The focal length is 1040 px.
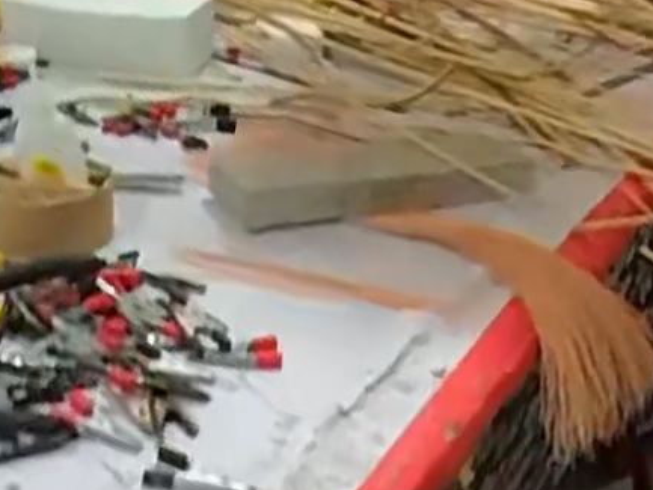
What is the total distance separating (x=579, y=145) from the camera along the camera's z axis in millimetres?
799

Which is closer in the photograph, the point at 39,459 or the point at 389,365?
the point at 39,459

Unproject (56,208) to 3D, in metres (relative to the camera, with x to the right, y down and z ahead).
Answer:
(-0.161, -0.022, 0.609)

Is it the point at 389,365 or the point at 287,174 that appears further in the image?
the point at 287,174

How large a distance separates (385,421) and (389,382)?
0.031 meters

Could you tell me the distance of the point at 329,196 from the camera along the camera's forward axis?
2.182 ft

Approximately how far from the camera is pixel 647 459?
154.0cm

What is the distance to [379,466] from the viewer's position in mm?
463

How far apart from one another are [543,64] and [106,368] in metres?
0.619

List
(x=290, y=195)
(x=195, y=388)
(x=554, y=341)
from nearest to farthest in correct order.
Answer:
(x=195, y=388) → (x=554, y=341) → (x=290, y=195)

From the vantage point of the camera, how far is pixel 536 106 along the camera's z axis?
0.851 m

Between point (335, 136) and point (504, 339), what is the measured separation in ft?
0.946

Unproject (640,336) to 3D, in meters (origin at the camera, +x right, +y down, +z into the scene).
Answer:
(0.180, 0.053, 0.614)

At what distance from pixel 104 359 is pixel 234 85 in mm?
441

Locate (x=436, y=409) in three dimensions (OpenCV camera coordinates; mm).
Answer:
(52, 78, 500)

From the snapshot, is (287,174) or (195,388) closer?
(195,388)

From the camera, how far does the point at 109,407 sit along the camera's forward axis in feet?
1.566

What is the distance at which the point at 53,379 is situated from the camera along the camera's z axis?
1.608 feet

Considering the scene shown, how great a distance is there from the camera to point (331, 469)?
457mm

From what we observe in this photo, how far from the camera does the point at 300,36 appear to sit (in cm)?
97.2

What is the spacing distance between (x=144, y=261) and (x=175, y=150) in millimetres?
178

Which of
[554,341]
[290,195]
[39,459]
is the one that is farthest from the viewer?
[290,195]

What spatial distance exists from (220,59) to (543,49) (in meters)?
0.321
